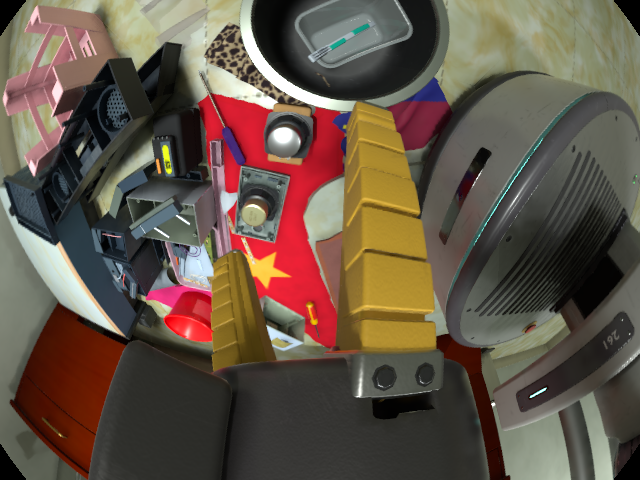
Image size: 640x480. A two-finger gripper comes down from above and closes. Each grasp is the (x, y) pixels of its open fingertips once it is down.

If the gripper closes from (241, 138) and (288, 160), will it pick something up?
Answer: No

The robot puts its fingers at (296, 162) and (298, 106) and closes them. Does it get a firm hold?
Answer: No

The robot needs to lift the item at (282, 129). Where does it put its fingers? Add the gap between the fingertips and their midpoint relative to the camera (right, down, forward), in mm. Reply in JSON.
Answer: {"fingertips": [[259, 137], [315, 141]], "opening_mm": 86, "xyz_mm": [-50, -153, 320]}

